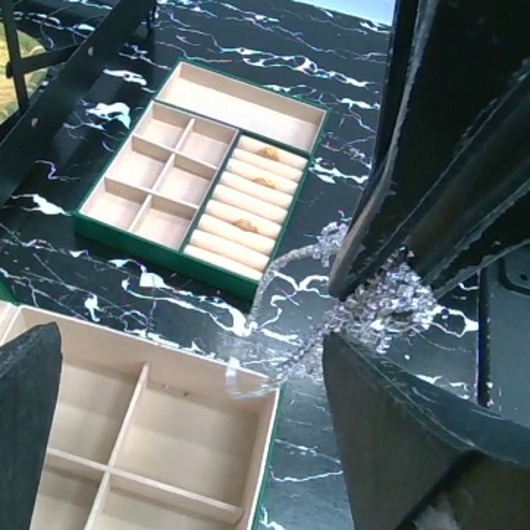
Q: In the direction the fingers point, how far is the box seen at x=194, y=197 ahead of the jaws in metres?
A: 0.277 m.
